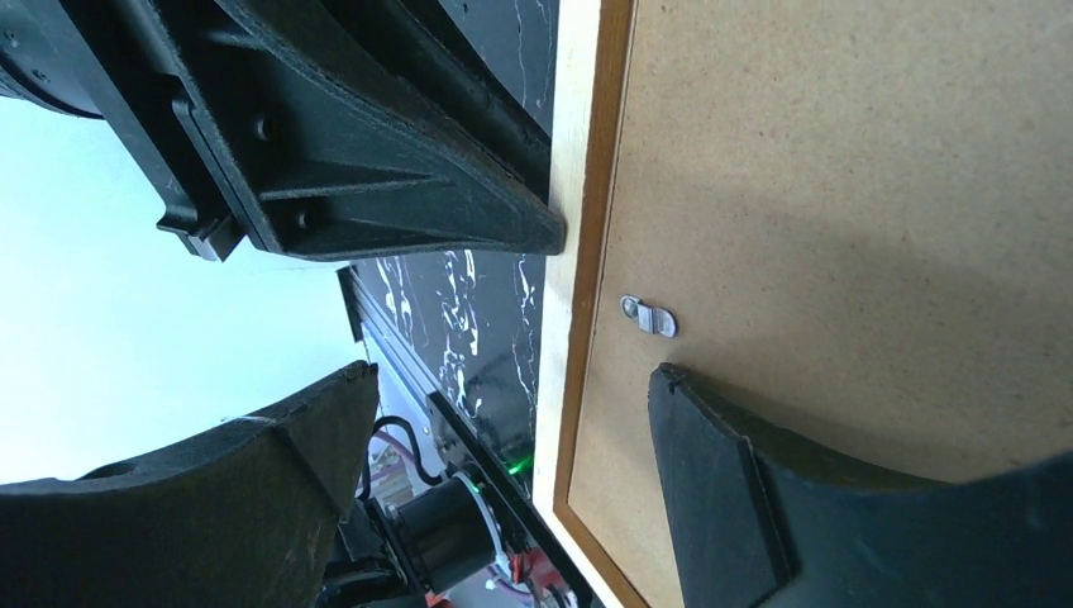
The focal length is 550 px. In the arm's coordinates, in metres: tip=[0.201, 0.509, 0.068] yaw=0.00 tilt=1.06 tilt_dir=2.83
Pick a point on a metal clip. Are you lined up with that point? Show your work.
Metal clip: pixel (657, 322)
Going straight down, the gripper lands at: (613, 332)
Offset right in the picture ≈ 0.017 m
Offset up in the picture ≈ 0.015 m
Picture right, in the arm's axes = (cos(yaw), sin(yaw)) = (cos(0.00), sin(0.00)) = (1.000, 0.000)
Picture up, in the arm's axes = (-sin(yaw), cos(yaw)) = (0.000, 1.000)
Move = offset right × picture right + offset up × picture up = 0.017 × (1.000, 0.000) + 0.015 × (0.000, 1.000) = (0.017, 0.015) m
New position = tip + move = (0.201, 0.509) + (0.017, 0.015) = (0.218, 0.524) m
Length of the move = √(0.017² + 0.015²) = 0.023 m
Lined up (within 0.02 m)? 0.023 ≥ 0.02, so no
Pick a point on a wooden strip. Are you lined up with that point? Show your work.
Wooden strip: pixel (586, 47)
Going straight down, the gripper lands at: (613, 332)
Offset right in the picture ≈ -0.007 m
Offset up in the picture ≈ 0.079 m
Picture right, in the arm's axes = (cos(yaw), sin(yaw)) = (cos(0.00), sin(0.00)) = (1.000, 0.000)
Picture up, in the arm's axes = (-sin(yaw), cos(yaw)) = (0.000, 1.000)
Move = offset right × picture right + offset up × picture up = -0.007 × (1.000, 0.000) + 0.079 × (0.000, 1.000) = (-0.007, 0.079) m
New position = tip + move = (0.201, 0.509) + (-0.007, 0.079) = (0.194, 0.588) m
Length of the move = √((-0.007)² + 0.079²) = 0.079 m
Lined up (within 0.02 m)? 0.079 ≥ 0.02, so no
